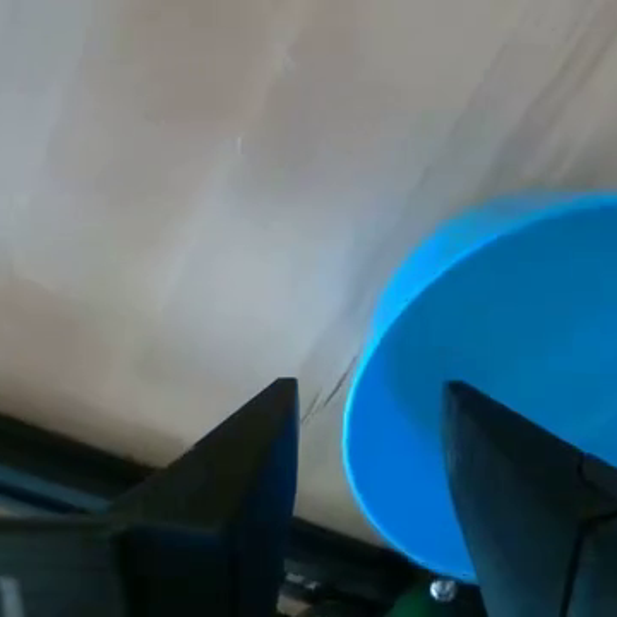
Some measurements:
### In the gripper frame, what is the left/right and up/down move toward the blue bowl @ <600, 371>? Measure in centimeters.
8.0 cm to the right, 2.5 cm down

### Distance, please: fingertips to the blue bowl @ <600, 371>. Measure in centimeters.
About 10.9 cm

